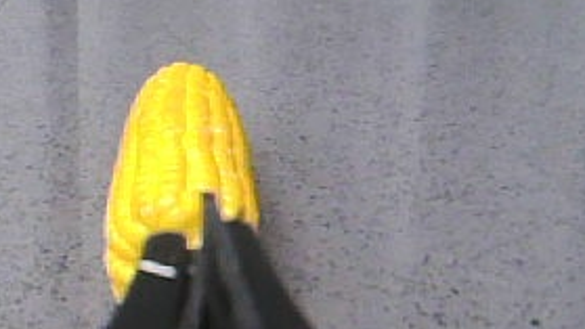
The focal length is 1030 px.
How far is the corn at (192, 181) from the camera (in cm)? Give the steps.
Real span: about 4.4 cm
Edge pixels: (112, 181), (252, 181)
Apparent span = 252 - 112 = 140 px
Distance = focal length * real span / apparent span = 1030 * 4.4 / 140 = 32.4 cm
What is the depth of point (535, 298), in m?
0.334
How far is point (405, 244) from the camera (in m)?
0.367
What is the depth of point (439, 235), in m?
0.372
